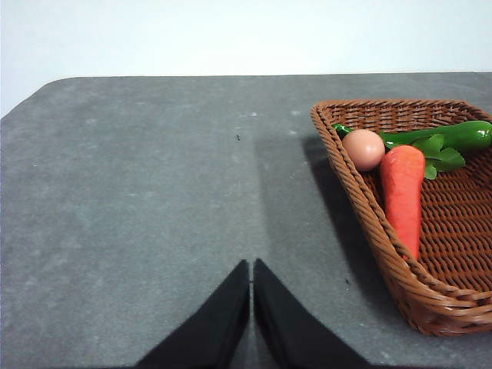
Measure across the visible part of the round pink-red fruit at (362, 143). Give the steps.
True size ≈ 4.5 cm
Endpoints: (354, 130), (376, 166)
Size in the image = √((376 − 354)² + (166 − 130)²) = 42 px
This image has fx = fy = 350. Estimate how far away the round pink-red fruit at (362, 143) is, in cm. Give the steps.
Distance = focal length × true size / size in the image = 350 × 4.5 / 42 = 37.5 cm
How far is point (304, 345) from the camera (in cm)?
7.2
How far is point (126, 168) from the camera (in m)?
0.405
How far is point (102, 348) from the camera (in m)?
0.222
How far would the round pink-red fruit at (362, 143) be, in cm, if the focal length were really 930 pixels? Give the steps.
Distance = focal length × true size / size in the image = 930 × 4.5 / 42 = 99.6 cm
